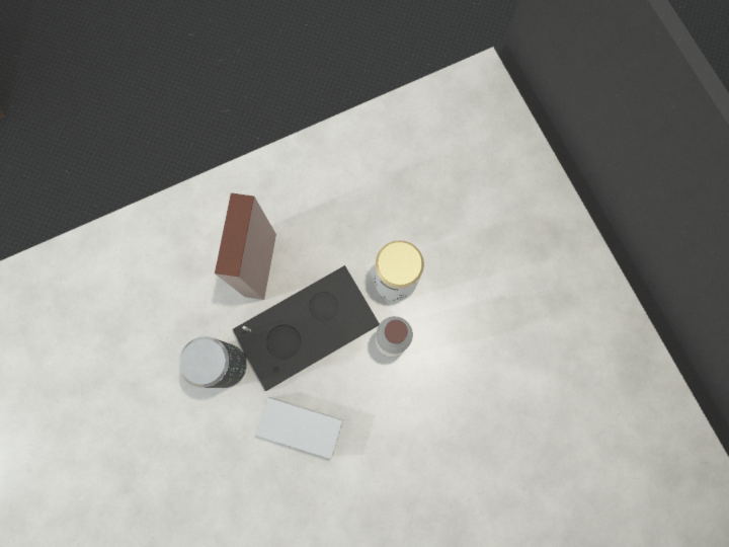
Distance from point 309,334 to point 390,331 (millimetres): 169
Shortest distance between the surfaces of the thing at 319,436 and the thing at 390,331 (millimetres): 111
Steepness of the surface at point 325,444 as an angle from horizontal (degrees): 0
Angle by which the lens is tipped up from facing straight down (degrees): 12
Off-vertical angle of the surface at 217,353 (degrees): 89
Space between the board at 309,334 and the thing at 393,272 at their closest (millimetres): 24
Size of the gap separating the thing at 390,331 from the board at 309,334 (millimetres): 5
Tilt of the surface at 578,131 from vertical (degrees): 0
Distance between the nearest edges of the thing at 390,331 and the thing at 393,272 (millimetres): 35
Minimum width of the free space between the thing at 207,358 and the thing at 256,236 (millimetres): 74
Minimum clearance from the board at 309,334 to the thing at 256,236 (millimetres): 18
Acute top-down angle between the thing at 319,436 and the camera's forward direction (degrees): 72
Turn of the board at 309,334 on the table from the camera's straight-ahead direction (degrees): 61
